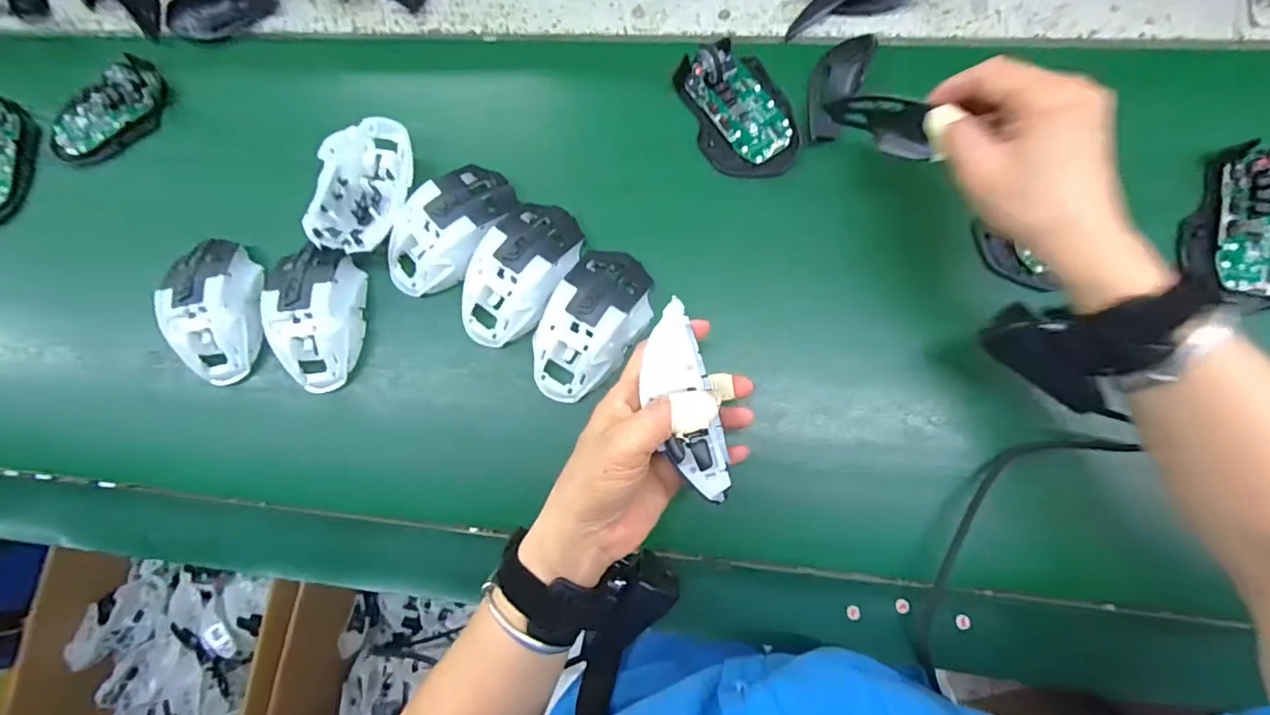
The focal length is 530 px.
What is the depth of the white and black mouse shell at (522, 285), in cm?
40.2
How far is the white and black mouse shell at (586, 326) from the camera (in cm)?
38.7
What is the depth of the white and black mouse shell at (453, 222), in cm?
41.2
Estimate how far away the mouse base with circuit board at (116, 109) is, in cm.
47.4
